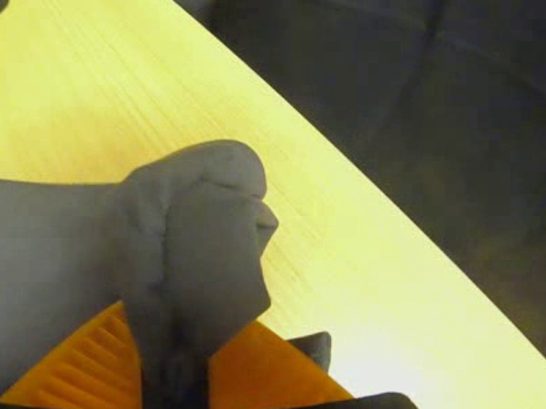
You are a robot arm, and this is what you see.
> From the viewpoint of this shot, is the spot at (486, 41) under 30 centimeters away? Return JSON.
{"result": false}
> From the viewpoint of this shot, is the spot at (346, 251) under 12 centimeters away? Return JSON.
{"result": false}
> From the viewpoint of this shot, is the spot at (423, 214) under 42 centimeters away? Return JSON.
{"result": false}
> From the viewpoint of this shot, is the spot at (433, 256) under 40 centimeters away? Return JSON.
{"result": true}
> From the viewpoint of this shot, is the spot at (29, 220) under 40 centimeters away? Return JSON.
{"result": true}
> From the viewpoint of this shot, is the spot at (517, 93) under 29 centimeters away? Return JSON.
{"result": false}
